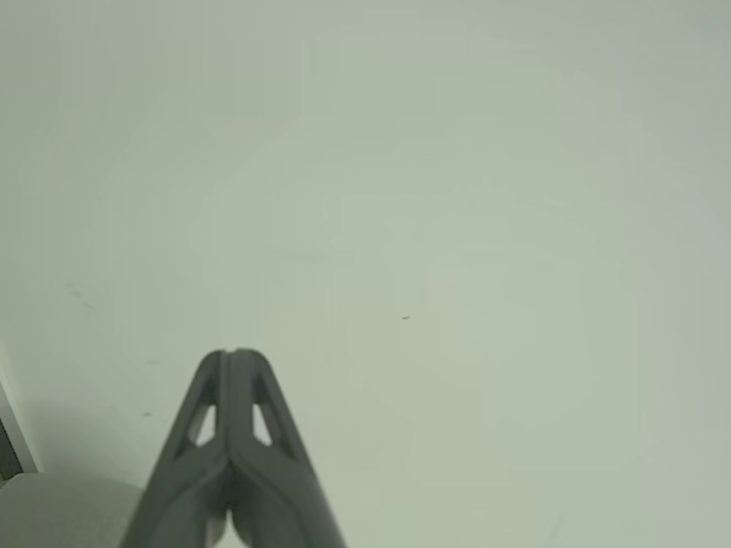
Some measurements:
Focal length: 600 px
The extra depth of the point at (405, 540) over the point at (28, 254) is 0.224 m.
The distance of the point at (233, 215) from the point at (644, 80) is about 0.406 m.
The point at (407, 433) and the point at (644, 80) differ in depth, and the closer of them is the point at (644, 80).
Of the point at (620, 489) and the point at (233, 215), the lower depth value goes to the point at (233, 215).
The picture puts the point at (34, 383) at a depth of 0.692 m.
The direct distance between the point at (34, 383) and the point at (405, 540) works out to 0.560 m.
